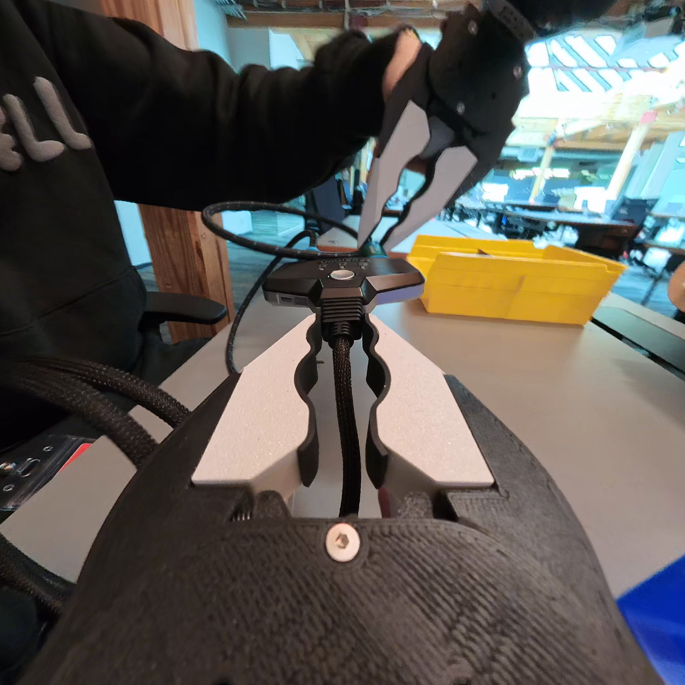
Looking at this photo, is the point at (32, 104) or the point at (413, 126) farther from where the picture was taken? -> the point at (32, 104)
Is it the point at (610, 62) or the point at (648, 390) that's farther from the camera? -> the point at (610, 62)
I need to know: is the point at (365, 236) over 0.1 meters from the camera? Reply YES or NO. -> YES
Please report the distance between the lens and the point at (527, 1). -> 0.149 meters
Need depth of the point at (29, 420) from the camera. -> 0.269 meters
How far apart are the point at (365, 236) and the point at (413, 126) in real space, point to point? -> 0.080 meters
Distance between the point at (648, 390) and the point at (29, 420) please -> 0.642 meters
